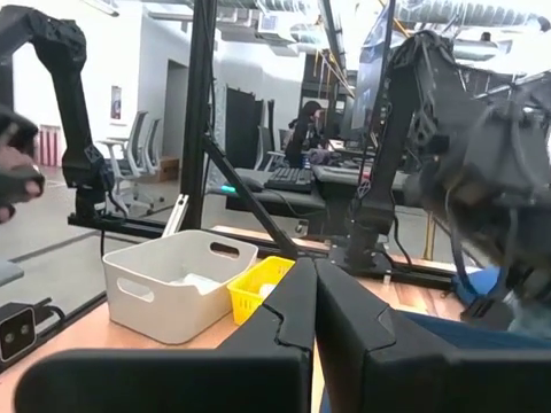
<question>Which is closer: pixel 287,267, pixel 317,163?</question>
<answer>pixel 287,267</answer>
<question>Which is closer: pixel 250,381, pixel 436,17?</question>
<answer>pixel 250,381</answer>
<question>Which is closer: pixel 124,60, pixel 374,199?</question>
<answer>pixel 374,199</answer>
<question>Give me the range from the camera to pixel 207,36. Answer in millimetres.</question>
<answer>about 700 millimetres</answer>
